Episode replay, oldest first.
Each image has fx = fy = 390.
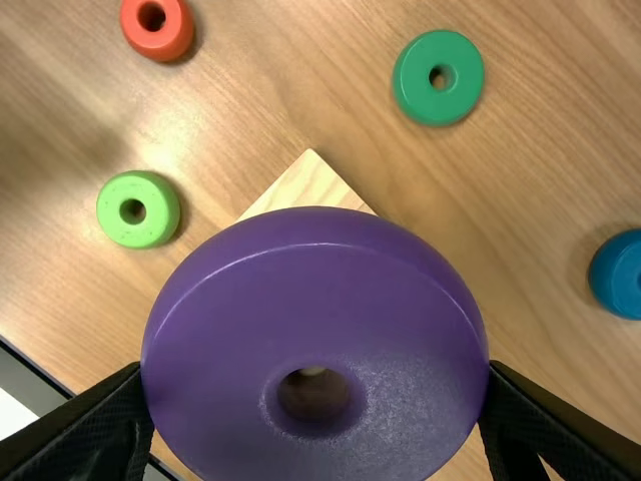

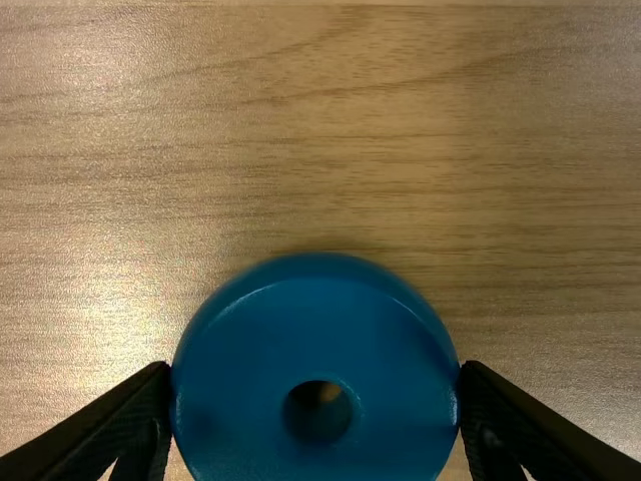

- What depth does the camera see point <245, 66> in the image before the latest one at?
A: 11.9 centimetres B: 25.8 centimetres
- B
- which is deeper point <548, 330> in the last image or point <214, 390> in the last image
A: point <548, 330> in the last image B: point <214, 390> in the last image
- A
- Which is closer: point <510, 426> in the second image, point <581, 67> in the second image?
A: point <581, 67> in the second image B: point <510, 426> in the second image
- B
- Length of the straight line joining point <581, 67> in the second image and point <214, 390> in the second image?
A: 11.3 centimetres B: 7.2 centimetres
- A
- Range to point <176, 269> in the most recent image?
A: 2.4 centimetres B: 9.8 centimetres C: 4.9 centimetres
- B
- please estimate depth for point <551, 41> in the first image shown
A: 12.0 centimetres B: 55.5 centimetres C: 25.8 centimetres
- C
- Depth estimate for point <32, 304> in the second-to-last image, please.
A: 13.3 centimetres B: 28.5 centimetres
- B
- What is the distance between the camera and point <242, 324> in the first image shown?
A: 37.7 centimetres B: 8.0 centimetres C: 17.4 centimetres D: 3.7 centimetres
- B
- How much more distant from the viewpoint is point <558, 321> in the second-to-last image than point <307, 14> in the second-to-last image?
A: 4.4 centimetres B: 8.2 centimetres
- A
